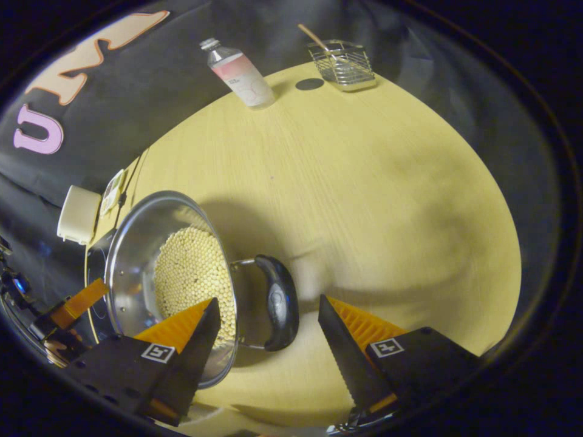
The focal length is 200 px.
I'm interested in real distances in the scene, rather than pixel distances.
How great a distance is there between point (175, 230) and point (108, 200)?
0.45 meters

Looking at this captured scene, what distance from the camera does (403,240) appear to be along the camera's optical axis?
168 mm

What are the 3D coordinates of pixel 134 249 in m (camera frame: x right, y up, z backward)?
(-0.257, -0.058, -0.242)

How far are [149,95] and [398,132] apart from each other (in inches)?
20.93

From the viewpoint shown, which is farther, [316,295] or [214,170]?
[214,170]

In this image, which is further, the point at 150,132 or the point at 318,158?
the point at 150,132

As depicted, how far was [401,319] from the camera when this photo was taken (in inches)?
5.54

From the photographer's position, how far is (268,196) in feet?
0.78

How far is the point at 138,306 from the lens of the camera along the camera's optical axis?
0.726 ft

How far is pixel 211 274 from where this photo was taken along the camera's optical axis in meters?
0.22

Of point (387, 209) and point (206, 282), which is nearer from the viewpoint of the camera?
point (387, 209)

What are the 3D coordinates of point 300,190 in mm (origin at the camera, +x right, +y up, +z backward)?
(11, 36, -224)

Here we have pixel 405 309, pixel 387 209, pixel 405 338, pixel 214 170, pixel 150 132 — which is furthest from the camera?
pixel 150 132

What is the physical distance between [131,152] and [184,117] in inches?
9.00

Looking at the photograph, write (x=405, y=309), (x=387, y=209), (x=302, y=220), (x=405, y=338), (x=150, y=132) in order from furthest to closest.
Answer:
(x=150, y=132), (x=302, y=220), (x=387, y=209), (x=405, y=309), (x=405, y=338)

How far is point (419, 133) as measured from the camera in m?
0.19

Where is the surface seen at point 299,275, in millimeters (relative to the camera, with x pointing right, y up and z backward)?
(9, -66, -191)

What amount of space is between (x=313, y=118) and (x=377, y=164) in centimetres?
13.1

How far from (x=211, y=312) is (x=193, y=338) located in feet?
0.13

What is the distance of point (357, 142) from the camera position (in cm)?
21.9

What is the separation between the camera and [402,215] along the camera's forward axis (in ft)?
0.57

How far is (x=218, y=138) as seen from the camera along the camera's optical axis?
32.1 centimetres

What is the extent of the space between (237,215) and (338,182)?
0.437 ft
